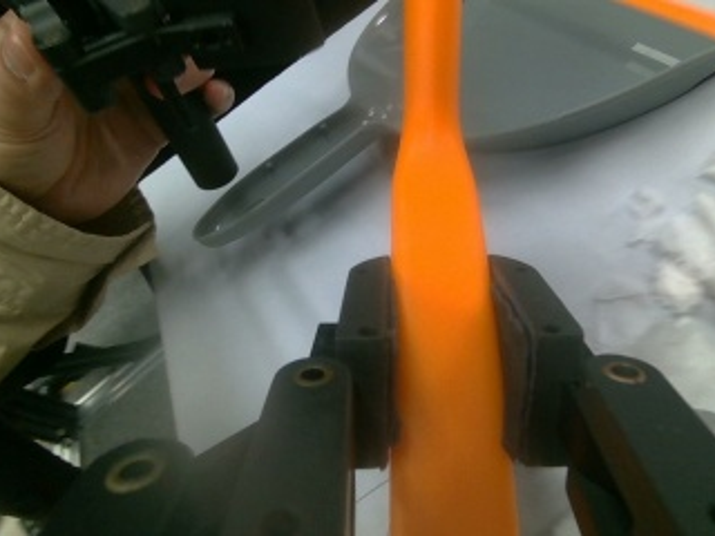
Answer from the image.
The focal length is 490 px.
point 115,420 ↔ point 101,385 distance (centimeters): 13.1
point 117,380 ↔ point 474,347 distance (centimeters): 137.4
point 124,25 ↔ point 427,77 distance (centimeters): 8.9
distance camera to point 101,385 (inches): 51.0
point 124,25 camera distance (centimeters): 13.5
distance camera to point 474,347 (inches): 3.3
